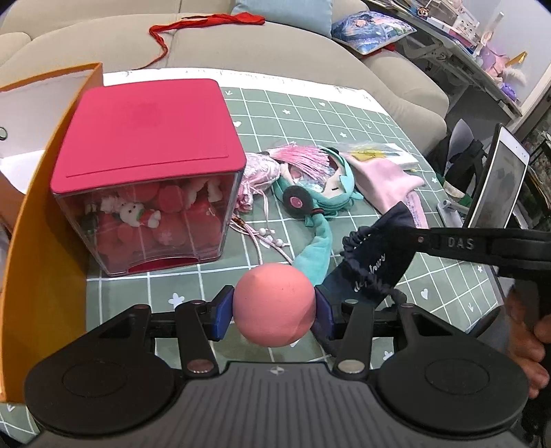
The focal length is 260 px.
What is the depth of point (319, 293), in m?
0.124
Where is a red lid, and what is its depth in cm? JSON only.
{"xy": [154, 129], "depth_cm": 13.6}
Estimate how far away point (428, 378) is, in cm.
4.7
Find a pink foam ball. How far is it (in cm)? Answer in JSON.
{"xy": [274, 297], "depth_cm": 11.5}
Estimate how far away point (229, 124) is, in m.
0.156
